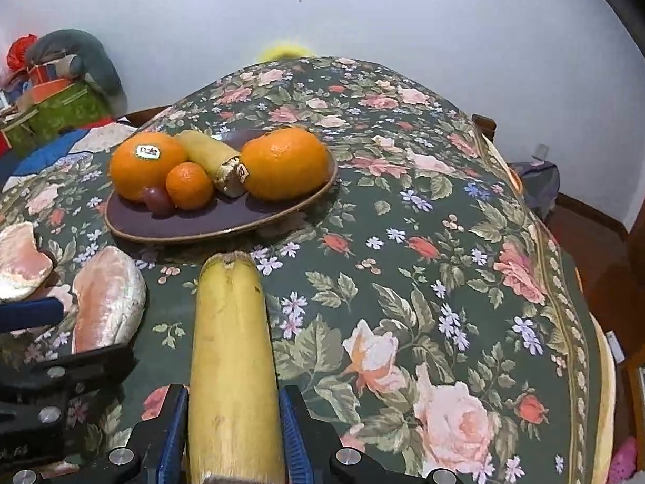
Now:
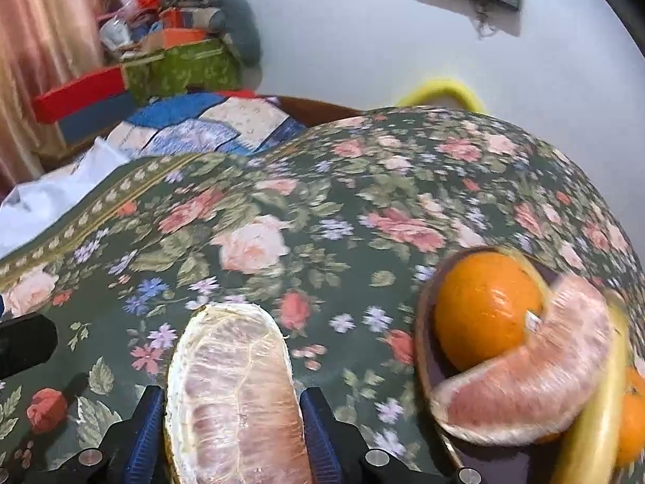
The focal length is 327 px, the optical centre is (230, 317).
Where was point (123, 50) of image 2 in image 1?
[4, 114]
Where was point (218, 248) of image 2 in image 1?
[27, 208]
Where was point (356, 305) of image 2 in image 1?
[86, 202]
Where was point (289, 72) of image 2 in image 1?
[148, 89]
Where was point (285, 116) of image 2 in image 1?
[135, 128]
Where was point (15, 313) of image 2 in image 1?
out of view
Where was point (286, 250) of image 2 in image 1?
[57, 195]
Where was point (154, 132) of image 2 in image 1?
[34, 175]
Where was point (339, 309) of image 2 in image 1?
[77, 207]
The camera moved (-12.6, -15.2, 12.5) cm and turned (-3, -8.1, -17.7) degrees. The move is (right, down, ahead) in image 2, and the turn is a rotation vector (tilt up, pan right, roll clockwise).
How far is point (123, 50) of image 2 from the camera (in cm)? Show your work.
Match in image 1: (4, 114)
Lens distortion: too large to triangulate
Depth by eye ~ 110.7 cm
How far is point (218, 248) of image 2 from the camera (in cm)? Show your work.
Match in image 1: (27, 208)
Lens distortion: too large to triangulate
Depth by eye ~ 19.1 cm
